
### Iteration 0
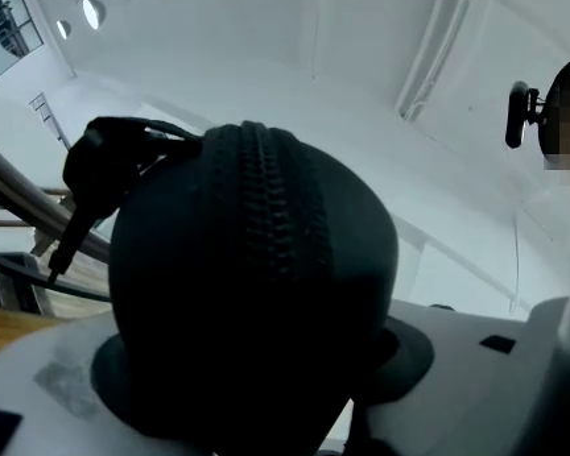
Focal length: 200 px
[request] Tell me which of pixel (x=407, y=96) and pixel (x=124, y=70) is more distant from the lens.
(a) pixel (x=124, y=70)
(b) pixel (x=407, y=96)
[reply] a
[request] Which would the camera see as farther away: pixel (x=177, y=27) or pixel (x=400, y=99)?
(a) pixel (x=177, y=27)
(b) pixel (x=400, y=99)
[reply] a

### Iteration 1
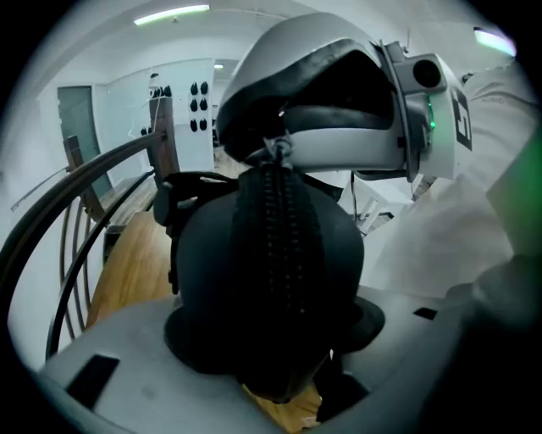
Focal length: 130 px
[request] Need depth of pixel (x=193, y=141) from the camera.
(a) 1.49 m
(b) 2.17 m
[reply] b
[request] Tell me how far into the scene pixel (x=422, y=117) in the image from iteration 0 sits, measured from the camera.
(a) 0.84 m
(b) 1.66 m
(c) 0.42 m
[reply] b
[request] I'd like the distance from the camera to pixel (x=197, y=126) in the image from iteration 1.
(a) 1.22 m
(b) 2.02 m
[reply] b
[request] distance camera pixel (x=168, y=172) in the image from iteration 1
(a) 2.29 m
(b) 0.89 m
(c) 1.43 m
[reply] b
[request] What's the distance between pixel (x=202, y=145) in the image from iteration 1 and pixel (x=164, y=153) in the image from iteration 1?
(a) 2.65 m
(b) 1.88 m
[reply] b
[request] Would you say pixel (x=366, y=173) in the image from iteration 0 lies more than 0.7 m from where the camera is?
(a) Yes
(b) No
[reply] a
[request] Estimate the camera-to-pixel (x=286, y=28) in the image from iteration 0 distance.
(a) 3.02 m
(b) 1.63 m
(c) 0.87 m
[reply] b
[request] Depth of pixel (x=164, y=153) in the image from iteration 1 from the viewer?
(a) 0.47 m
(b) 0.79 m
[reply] b
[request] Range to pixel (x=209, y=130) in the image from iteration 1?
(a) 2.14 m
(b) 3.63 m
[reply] a
